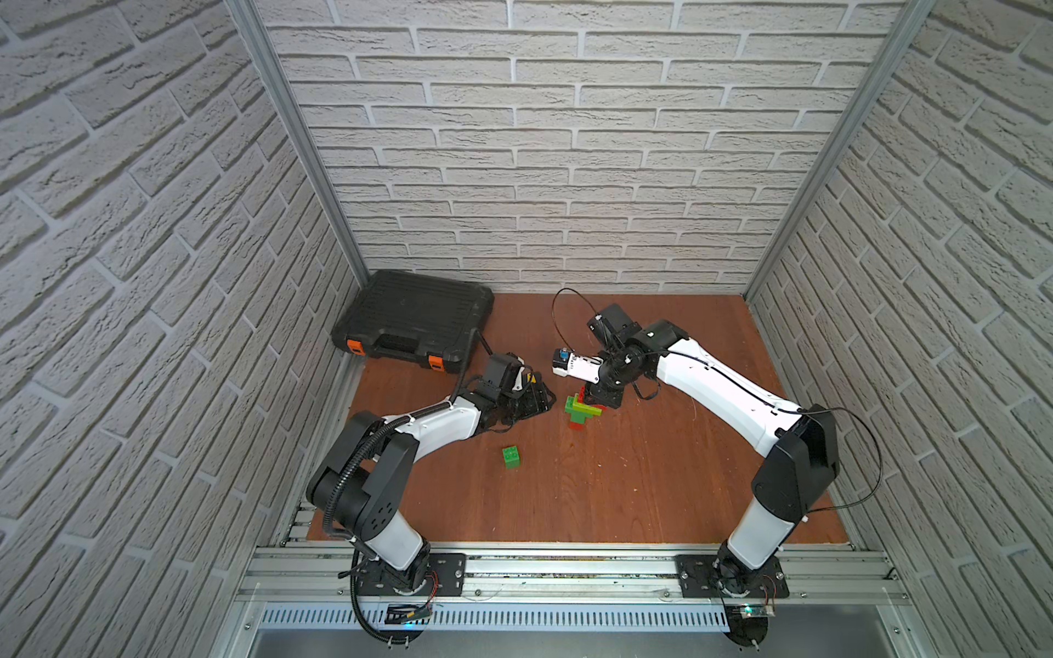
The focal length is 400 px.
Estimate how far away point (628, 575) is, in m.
0.773
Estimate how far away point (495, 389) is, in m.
0.724
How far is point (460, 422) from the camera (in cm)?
61.4
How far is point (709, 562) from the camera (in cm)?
76.7
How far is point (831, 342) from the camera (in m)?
0.926
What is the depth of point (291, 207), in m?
0.873
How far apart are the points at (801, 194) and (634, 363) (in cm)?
75.3
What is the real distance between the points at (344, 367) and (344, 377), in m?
0.032
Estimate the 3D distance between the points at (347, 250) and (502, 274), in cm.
44.0
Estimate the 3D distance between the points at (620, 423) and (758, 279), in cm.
64.2
